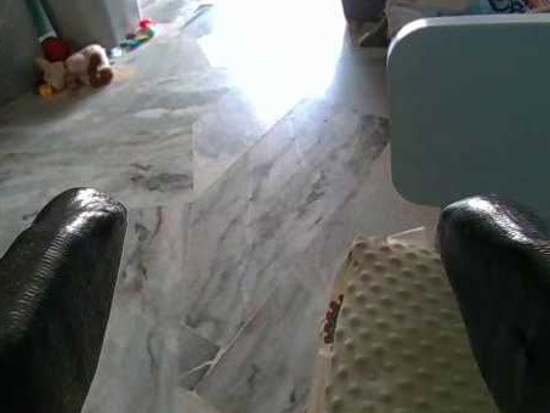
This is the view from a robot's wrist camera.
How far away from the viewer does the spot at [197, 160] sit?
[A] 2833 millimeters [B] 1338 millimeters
B

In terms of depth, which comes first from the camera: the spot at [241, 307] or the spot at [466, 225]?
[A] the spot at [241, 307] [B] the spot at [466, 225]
B

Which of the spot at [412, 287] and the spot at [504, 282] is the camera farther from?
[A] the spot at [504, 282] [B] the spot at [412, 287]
B

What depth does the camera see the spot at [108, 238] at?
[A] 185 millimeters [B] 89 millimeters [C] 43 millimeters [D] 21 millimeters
B

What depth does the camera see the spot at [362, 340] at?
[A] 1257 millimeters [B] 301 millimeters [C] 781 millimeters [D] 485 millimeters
D

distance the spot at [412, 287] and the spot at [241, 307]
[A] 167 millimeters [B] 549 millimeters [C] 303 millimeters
B

